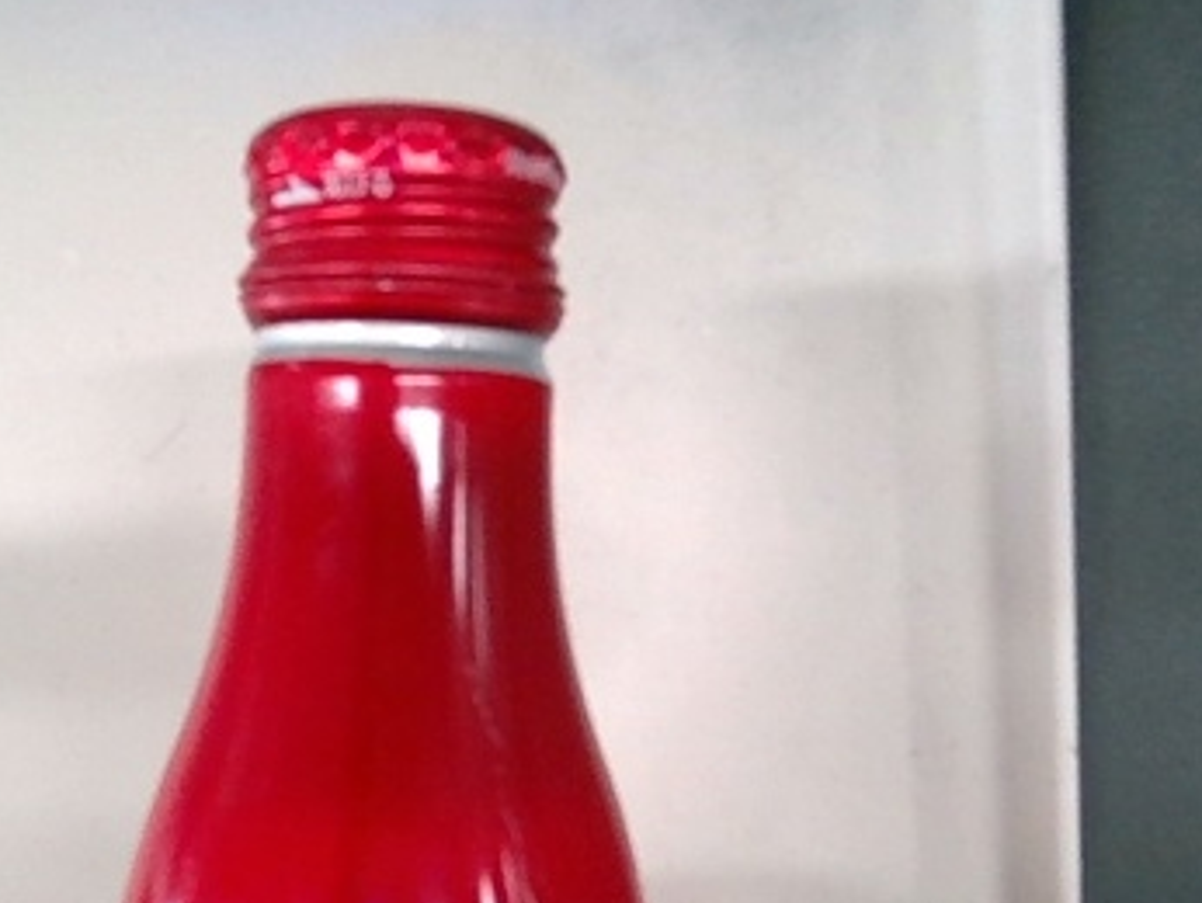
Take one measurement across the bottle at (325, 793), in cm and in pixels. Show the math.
Actual span ~ 3.8 cm
Edges: (161, 793), (609, 793)
Span in pixels = 609 - 161 = 448 px
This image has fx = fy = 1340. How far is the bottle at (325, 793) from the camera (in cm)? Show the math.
Distance from the camera = focal length * actual span / span in pixels = 1340 * 3.8 / 448 = 11.4 cm
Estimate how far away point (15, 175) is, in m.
0.224
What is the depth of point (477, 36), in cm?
20.7
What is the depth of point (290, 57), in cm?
21.3
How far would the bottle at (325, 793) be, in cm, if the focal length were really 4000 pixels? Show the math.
Distance from the camera = focal length * actual span / span in pixels = 4000 * 3.8 / 448 = 33.9 cm
